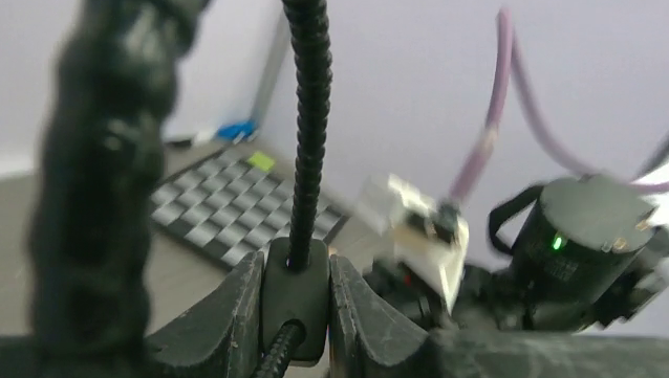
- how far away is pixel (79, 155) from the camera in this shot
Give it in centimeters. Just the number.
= 4
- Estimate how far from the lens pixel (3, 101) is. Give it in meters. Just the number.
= 0.66
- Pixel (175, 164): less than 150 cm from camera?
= yep
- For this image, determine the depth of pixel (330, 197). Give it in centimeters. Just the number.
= 103
